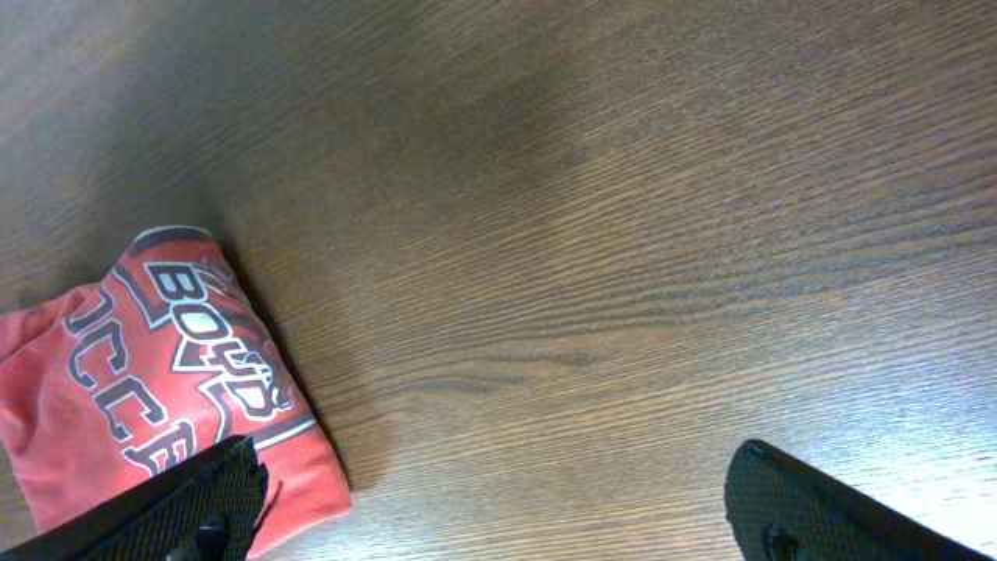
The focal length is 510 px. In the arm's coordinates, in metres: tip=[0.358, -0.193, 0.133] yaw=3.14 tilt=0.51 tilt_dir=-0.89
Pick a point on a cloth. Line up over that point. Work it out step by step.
Cloth: at (144, 373)
Going straight down, the gripper lands at: (600, 345)
Gap right in the picture ≈ -0.227 m
Gap up in the picture ≈ -0.021 m
Picture right, in the arm's axes = (cos(yaw), sin(yaw)) = (cos(3.14), sin(3.14)) = (-1.000, 0.002)
Picture up, in the arm's axes = (-sin(yaw), cos(yaw)) = (-0.002, -1.000)
Move = gap right × picture right + gap up × picture up = -0.227 × (-1.000, 0.002) + (-0.021) × (-0.002, -1.000) = (0.227, 0.021) m
Goal = tip + move = (0.358, -0.193) + (0.227, 0.021) = (0.585, -0.172) m
Length of the move = √(0.227² + 0.021²) = 0.228 m
Lined up before moving (within 0.02 m)? 0.228 ≥ 0.02, so no
